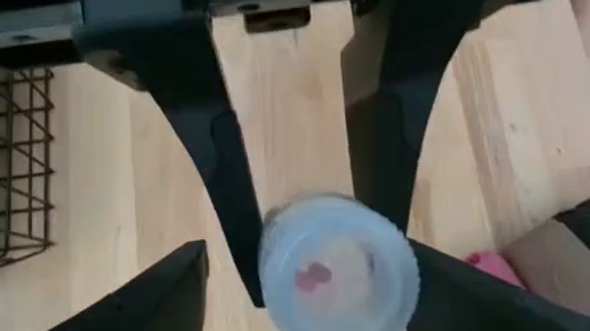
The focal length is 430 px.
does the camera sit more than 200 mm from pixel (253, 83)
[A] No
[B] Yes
B
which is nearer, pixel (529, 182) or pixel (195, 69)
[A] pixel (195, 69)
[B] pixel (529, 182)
A
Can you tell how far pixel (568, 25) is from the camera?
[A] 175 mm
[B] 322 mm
B
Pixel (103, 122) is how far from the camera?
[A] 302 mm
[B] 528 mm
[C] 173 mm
A
